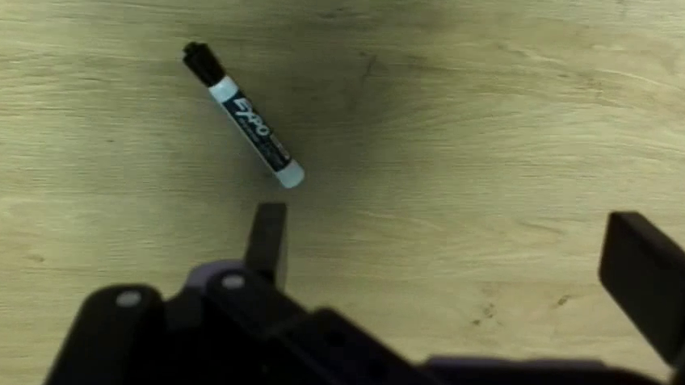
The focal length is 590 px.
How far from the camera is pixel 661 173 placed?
50.5 centimetres

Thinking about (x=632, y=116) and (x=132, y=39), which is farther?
(x=632, y=116)

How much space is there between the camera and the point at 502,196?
1.602 feet

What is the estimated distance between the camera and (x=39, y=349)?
0.488 metres

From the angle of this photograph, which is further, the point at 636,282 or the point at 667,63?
the point at 667,63

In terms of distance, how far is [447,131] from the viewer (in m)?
0.447

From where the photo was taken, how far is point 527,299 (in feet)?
1.827

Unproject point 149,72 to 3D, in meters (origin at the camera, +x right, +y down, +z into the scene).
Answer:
(-0.127, -0.079, 0.381)

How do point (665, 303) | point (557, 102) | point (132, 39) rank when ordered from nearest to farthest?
1. point (665, 303)
2. point (132, 39)
3. point (557, 102)

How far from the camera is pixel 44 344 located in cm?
48.5

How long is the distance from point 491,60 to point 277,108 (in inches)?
6.13

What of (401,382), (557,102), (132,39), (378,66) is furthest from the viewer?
(557,102)

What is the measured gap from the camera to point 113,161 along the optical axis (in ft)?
1.343

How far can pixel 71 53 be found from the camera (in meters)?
0.366

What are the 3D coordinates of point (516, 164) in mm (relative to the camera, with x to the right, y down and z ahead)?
(137, -23, 474)

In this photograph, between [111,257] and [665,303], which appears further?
[111,257]

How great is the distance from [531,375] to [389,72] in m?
0.336

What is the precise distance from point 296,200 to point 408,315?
167mm

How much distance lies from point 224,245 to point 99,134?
0.128 metres

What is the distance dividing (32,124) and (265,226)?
0.314 metres

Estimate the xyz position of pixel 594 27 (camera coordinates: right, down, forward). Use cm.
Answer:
(17.8, -11.8, 42.3)

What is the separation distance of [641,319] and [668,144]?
1.317 ft

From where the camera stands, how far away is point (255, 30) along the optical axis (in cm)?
37.9
